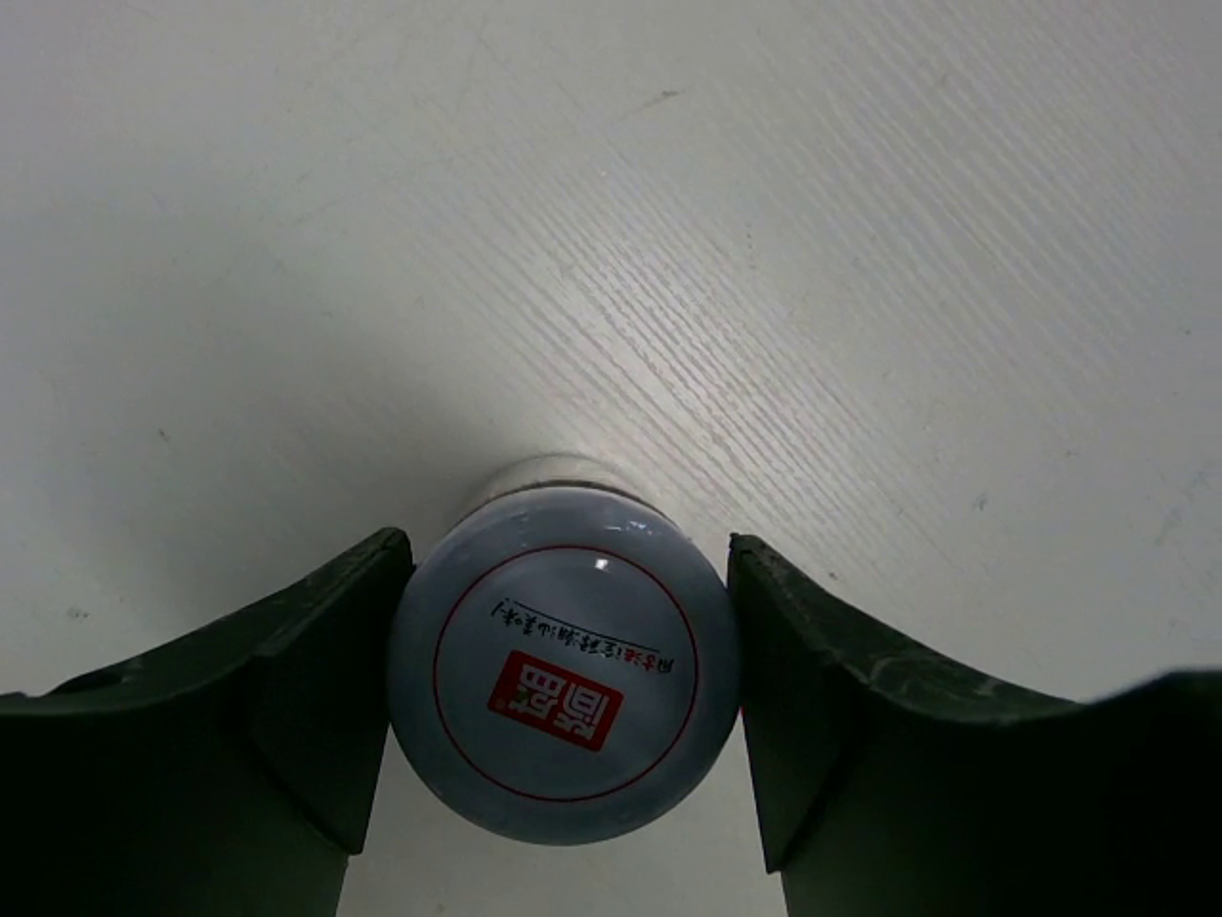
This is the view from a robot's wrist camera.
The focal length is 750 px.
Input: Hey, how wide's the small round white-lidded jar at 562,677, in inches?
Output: Around 2.3 inches across.
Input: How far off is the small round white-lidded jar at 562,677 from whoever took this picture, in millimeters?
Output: That's 124 millimeters.
